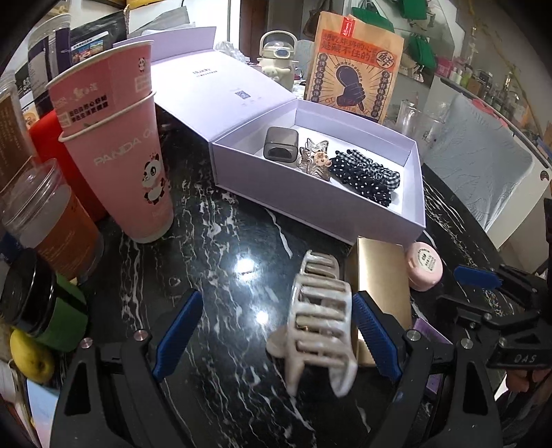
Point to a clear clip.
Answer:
[316, 159]

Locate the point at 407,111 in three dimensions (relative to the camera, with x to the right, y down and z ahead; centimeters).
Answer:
(21.6, -19.9, 25.4)

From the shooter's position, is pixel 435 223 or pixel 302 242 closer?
pixel 302 242

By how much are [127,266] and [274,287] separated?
0.478 ft

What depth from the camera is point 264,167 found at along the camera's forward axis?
0.624ft

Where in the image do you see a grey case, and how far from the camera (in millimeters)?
(281, 144), 250 millimeters

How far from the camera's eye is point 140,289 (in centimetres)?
15.8

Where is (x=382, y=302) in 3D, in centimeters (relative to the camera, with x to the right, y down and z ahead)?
(6.9, 4.5, 11.9)

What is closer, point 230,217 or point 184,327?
point 184,327

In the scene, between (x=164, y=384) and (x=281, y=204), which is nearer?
(x=164, y=384)

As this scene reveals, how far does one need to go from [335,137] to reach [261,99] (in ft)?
0.491

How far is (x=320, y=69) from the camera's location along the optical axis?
0.900ft

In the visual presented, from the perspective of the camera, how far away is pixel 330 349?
0.295 feet

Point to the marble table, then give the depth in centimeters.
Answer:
(224, 248), 19.2 centimeters

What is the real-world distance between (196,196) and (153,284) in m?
0.114

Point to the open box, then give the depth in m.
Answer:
(311, 200), 0.190 m

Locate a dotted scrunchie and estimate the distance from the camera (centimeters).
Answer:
(366, 177), 23.0 centimeters

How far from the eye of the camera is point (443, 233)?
0.225 meters

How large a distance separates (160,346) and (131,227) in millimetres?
143

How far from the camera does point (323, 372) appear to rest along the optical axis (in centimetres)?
12.9

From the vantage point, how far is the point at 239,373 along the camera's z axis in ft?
0.415

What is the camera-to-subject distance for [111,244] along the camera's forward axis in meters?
0.182
